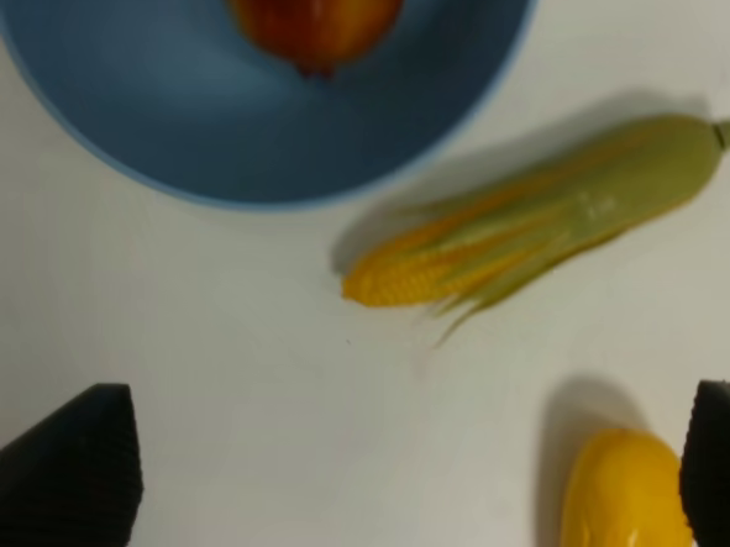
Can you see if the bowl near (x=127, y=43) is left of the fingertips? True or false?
True
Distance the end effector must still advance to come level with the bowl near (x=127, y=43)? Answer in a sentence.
Moving straight along its axis, the tool tip reaches the level of the bowl near (x=127, y=43) after 24.0 centimeters.
